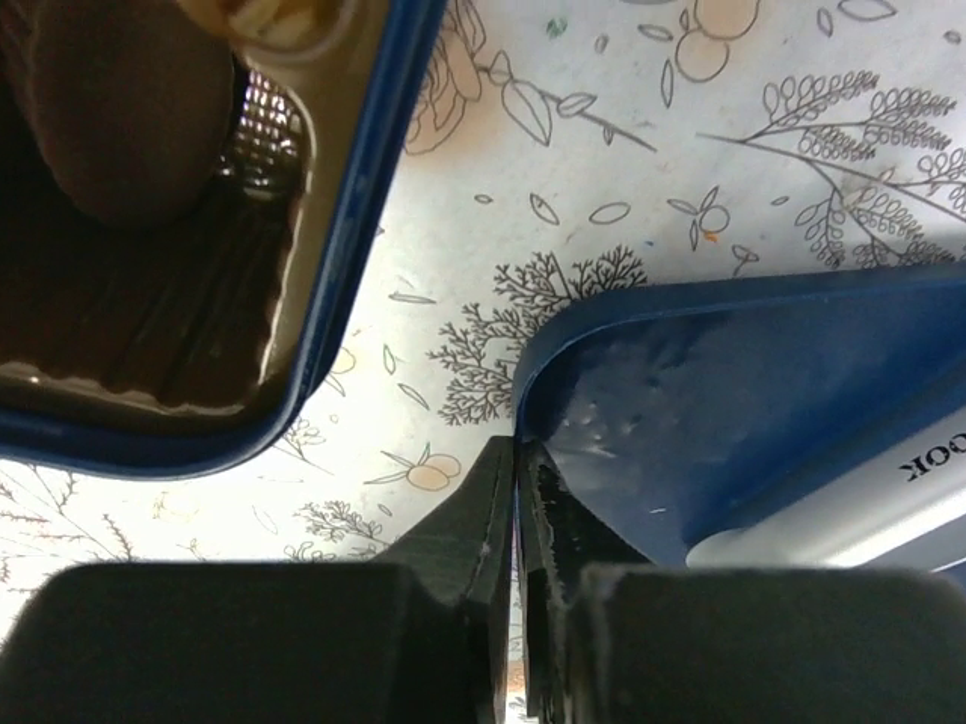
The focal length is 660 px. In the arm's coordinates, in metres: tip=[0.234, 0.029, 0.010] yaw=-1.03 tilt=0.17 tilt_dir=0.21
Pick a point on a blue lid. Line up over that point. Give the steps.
Blue lid: at (716, 392)
Spot straight below the gripper: (515, 424)
Error right in the image ≈ 0.045 m
Error up in the image ≈ 0.010 m
Image right, in the arm's axes = (cos(yaw), sin(yaw)) = (cos(-1.03), sin(-1.03)) = (0.515, -0.857)
Image up, in the arm's axes = (-sin(yaw), cos(yaw)) = (0.857, 0.515)
Move = error right × image right + error up × image up = 0.045 × (0.515, -0.857) + 0.010 × (0.857, 0.515) = (0.032, -0.033) m
Goal = tip + move = (0.234, 0.029) + (0.032, -0.033) = (0.266, -0.004) m
Distance to move = √(0.032² + (-0.033)²) = 0.046 m
Already lined up (within 0.02 m)? 0.046 ≥ 0.02, so no
